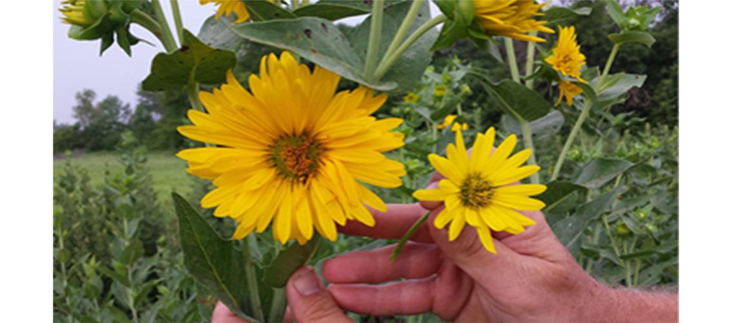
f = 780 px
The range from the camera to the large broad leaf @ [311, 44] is 45 centimeters.
